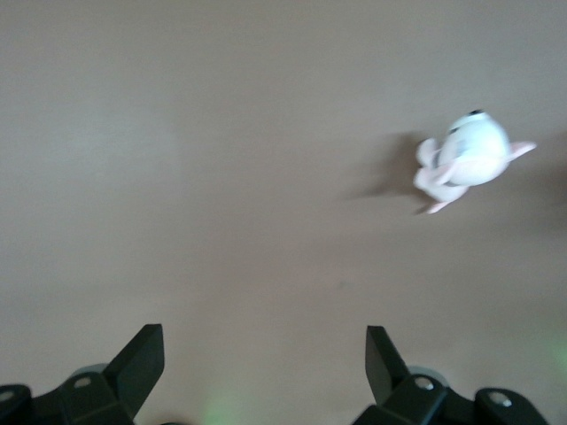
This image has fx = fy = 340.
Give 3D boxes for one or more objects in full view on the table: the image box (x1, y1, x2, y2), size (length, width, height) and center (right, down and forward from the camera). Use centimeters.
white plush toy: [414, 110, 536, 213]; [15.3, 12.0, 16.5]; [29.3, -8.9, 58.3] cm

